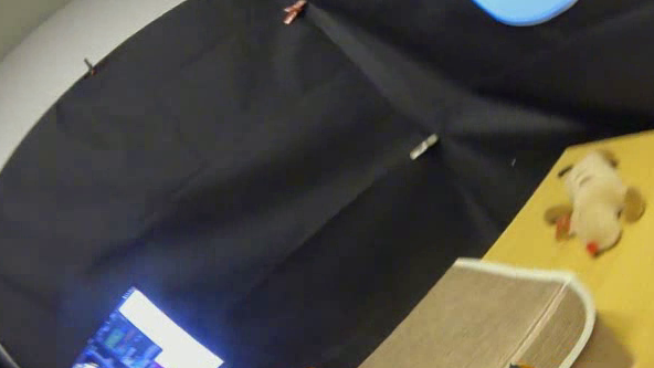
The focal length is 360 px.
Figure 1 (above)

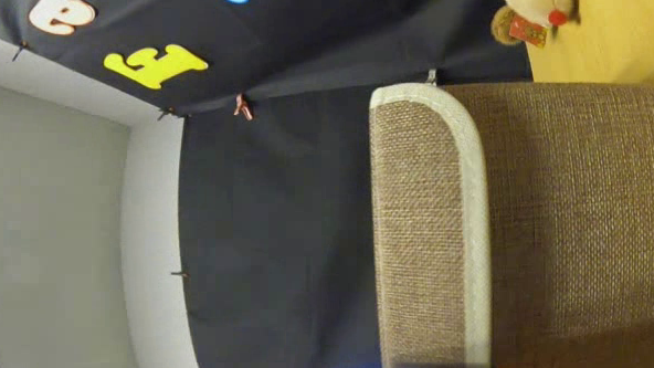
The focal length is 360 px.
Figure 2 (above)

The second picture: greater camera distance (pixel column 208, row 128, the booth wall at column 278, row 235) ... Pixel column 208, row 128.
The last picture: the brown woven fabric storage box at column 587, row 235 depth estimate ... 121 mm.
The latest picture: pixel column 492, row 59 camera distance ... 938 mm.
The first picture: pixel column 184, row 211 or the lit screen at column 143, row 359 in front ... The lit screen at column 143, row 359.
